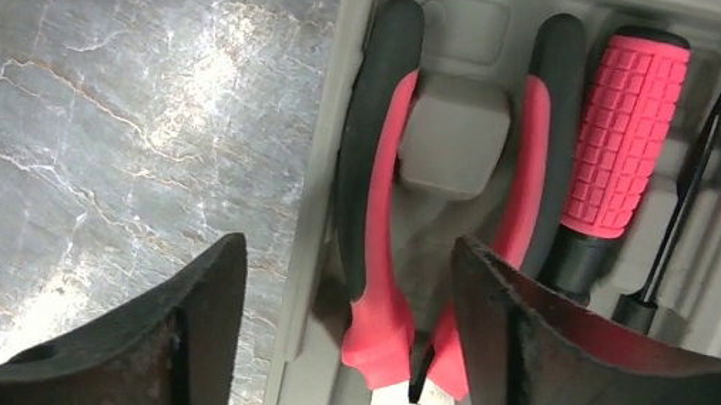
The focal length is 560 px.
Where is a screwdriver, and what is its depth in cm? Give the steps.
Position in the image: (620, 136)
Edges: (576, 153), (651, 175)
Apparent size = √((651 - 576)² + (175 - 153)²) = 78 px
Actual size ≈ 2.0 cm
Distance from the camera = focal length · actual size / apparent size = 560 · 2.0 / 78 = 14.4 cm
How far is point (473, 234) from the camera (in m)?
0.172
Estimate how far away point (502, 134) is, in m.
0.152
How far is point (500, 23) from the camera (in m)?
0.162
